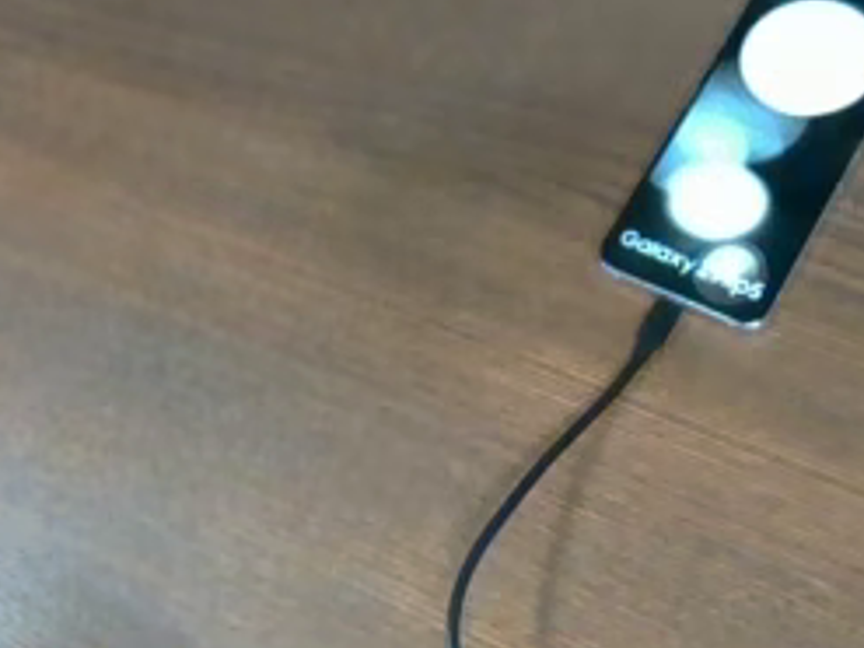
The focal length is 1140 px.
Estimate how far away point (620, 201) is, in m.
0.460
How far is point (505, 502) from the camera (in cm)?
41.8
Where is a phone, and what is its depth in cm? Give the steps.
Pixel: (722, 208)
Edges: (696, 90), (846, 174)
Apparent size = sqrt((846 - 696)^2 + (174 - 90)^2) = 172 px
Physical size ≈ 7.1 cm
Distance = focal length * physical size / apparent size = 1140 * 7.1 / 172 = 47.1 cm
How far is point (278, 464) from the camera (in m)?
0.443
